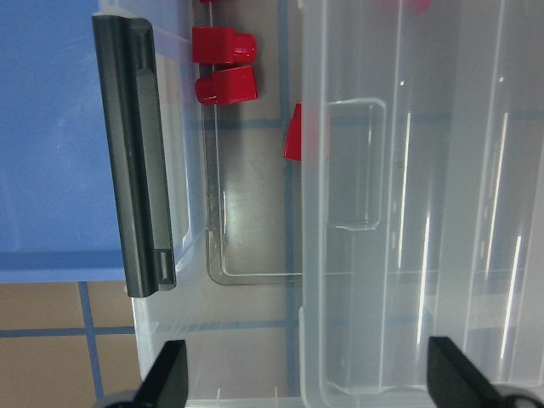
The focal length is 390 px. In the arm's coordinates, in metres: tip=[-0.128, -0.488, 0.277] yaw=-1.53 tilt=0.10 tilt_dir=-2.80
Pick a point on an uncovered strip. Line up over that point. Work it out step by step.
Uncovered strip: pixel (255, 204)
Where the gripper would land: (279, 205)
Error right in the picture ≈ -0.026 m
Error up in the picture ≈ 0.001 m
Picture right, in the arm's axes = (cos(yaw), sin(yaw)) = (cos(-1.53), sin(-1.53)) = (0.041, -0.999)
Picture up, in the arm's axes = (-sin(yaw), cos(yaw)) = (0.999, 0.041)
Move = error right × picture right + error up × picture up = -0.026 × (0.041, -0.999) + 0.001 × (0.999, 0.041) = (0.000, 0.026) m
Goal = tip + move = (-0.128, -0.488) + (0.000, 0.026) = (-0.128, -0.462) m
Length of the move = √(0.000² + 0.026²) = 0.026 m
Lined up before the move (within 0.02 m)? 0.026 ≥ 0.02, so no
